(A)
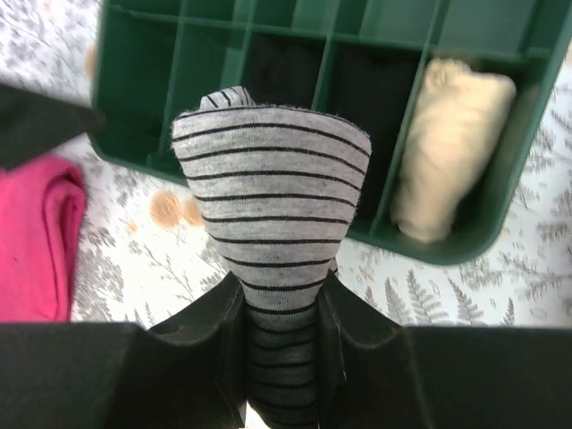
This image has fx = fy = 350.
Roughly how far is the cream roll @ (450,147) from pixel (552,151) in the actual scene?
approximately 0.086 m
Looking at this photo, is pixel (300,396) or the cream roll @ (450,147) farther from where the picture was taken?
the cream roll @ (450,147)
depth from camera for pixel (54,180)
approximately 0.385 m
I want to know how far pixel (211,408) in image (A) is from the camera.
approximately 0.066 m
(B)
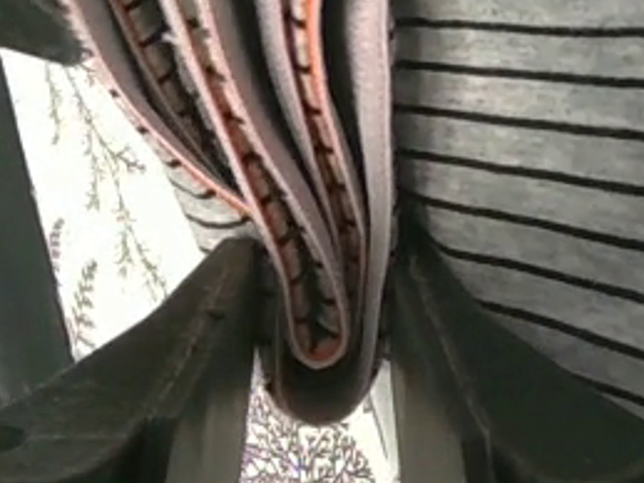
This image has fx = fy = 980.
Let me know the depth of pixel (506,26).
approximately 0.127 m
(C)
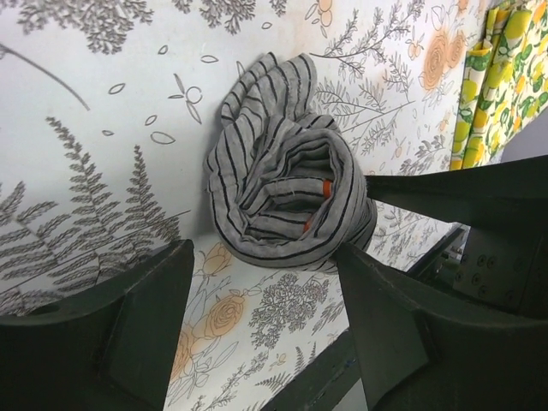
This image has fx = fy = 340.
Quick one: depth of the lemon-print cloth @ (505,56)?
approximately 0.314 m
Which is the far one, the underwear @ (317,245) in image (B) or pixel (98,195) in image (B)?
pixel (98,195) in image (B)
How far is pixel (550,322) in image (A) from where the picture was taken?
approximately 0.248 m
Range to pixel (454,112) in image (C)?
approximately 0.338 m
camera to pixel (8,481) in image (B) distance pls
approximately 0.043 m
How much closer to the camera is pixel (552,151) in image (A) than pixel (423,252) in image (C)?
0.191 m
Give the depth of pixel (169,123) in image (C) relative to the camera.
approximately 0.126 m
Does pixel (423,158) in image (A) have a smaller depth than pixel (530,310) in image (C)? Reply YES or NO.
NO
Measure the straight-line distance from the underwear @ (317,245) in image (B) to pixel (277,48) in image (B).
approximately 0.027 m
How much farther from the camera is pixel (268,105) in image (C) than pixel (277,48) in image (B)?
0.025 m
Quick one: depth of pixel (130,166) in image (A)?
approximately 0.270 m
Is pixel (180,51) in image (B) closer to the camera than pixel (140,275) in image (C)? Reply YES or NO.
NO
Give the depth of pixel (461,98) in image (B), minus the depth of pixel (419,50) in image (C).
-0.109 m
